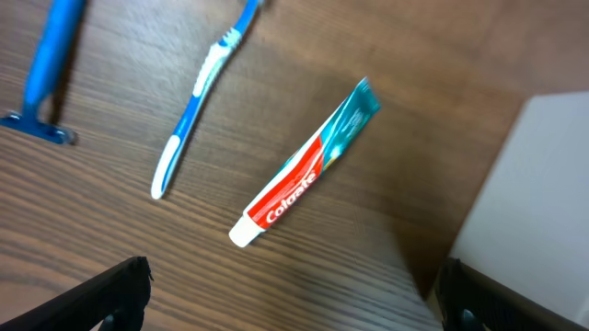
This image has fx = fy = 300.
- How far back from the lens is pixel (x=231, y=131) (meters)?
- 0.215 meters.
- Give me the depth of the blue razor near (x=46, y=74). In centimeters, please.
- 18.9 centimeters.
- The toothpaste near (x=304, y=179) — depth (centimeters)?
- 20.3 centimeters.
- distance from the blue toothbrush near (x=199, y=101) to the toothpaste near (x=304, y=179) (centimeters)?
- 8.9 centimeters.
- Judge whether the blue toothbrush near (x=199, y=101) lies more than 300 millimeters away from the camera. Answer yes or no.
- No.
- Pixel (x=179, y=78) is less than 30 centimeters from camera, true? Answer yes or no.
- Yes.
